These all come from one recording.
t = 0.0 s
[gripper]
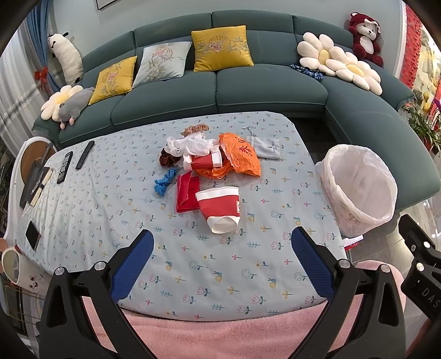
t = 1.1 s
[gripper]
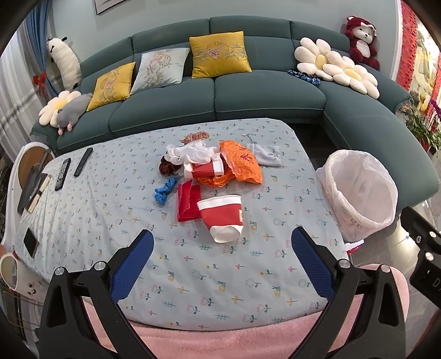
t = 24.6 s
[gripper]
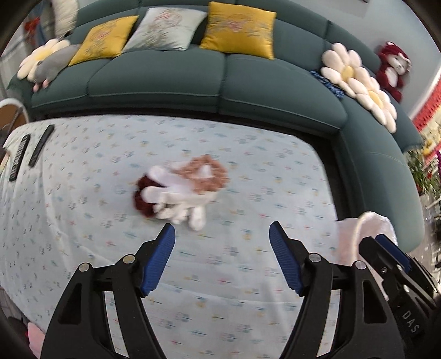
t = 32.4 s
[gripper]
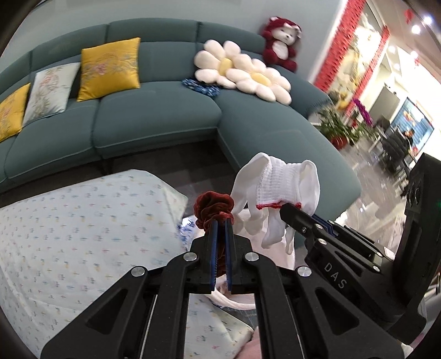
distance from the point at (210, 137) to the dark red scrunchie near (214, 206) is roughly 88 cm
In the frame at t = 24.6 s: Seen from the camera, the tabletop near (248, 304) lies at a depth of 21 cm.
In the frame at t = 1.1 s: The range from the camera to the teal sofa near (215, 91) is 91 cm.
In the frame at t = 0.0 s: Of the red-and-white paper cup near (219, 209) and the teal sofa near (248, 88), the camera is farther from the teal sofa.
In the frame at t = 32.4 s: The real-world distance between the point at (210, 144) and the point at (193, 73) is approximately 57 cm.
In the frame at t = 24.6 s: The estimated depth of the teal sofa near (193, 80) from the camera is 63 cm.
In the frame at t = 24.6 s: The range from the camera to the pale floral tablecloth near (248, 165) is 34 cm.
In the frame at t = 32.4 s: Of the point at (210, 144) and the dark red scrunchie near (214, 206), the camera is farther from the point at (210, 144).
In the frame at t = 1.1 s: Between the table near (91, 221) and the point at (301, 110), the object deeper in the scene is the point at (301, 110).
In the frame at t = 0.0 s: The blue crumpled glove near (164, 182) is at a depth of 39 cm.
